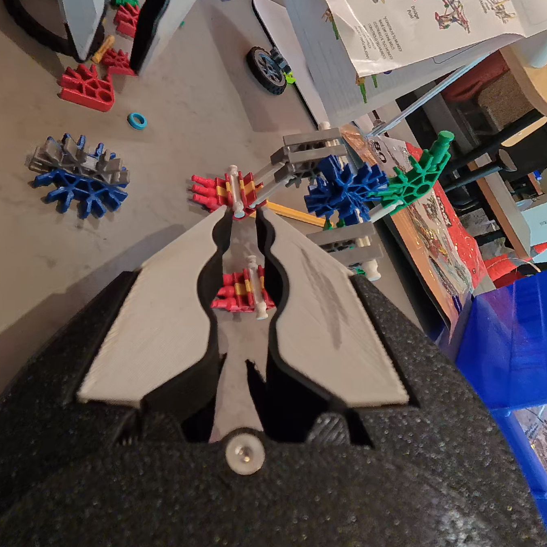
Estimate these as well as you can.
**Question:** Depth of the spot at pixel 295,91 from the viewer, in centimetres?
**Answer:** 32.1

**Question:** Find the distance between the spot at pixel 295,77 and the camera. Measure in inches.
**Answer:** 12.8

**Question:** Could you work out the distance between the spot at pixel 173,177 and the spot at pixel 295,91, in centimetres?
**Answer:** 21.4

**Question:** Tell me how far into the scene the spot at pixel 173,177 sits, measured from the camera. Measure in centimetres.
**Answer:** 17.2

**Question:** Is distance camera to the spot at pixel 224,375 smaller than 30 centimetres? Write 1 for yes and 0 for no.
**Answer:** 1

